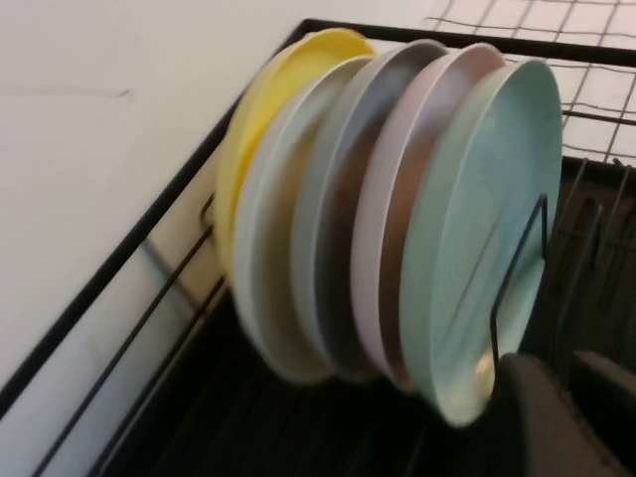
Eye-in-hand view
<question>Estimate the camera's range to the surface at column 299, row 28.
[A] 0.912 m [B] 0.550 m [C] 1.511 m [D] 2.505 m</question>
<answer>B</answer>
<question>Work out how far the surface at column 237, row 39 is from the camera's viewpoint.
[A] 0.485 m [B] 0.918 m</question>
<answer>A</answer>
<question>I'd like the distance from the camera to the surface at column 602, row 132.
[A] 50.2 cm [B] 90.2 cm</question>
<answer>A</answer>
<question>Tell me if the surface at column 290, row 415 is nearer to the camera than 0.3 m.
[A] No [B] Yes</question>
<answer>A</answer>
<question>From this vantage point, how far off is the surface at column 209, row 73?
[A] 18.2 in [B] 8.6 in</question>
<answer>A</answer>
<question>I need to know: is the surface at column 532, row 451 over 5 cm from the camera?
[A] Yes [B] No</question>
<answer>A</answer>
